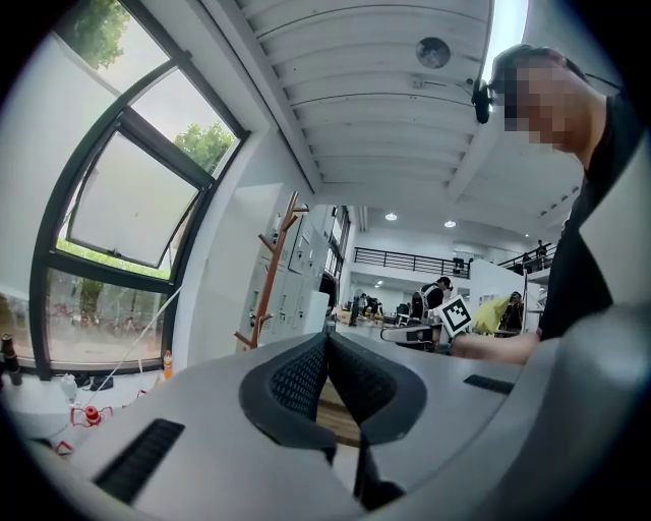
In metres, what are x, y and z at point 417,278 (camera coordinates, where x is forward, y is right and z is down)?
(4.534, 2.903, 0.587)

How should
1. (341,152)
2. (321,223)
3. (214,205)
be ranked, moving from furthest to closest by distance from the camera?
(321,223) > (341,152) > (214,205)

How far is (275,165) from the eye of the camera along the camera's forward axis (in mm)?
1385

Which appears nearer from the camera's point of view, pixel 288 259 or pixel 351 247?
pixel 288 259

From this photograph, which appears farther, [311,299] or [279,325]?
[311,299]

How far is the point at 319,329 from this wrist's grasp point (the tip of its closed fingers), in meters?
1.942

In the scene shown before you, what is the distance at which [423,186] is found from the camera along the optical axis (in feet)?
6.415

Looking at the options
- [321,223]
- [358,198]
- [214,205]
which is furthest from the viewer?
[321,223]

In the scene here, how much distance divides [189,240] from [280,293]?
0.817 meters

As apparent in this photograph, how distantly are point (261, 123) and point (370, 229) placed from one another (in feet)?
14.454

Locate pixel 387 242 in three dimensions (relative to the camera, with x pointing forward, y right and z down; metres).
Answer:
(4.817, 1.943, -0.573)

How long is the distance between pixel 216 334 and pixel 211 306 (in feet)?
0.533

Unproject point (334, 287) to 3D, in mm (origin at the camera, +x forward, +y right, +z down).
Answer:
(3278, 141, 591)

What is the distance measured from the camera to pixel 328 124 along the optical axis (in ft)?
4.598

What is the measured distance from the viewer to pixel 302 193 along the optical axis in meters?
2.058

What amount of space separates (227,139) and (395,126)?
1719mm

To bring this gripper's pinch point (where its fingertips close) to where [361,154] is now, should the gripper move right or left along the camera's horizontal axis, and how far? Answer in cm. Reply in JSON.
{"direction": "right", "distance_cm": 42.9}

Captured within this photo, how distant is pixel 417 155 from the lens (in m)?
1.505

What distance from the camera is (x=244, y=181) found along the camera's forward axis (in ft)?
3.470

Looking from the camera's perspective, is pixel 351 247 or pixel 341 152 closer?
pixel 341 152

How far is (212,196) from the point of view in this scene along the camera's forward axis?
40.91 inches

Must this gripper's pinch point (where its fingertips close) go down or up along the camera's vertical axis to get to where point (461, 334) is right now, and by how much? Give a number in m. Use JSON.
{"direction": "down", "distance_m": 0.096}

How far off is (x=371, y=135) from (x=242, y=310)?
6.725ft

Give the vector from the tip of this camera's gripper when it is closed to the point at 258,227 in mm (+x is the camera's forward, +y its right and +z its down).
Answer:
(693, -390, -236)

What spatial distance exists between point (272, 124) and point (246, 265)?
1.432 m

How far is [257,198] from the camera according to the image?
0.873 meters

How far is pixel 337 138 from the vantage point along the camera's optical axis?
1568mm
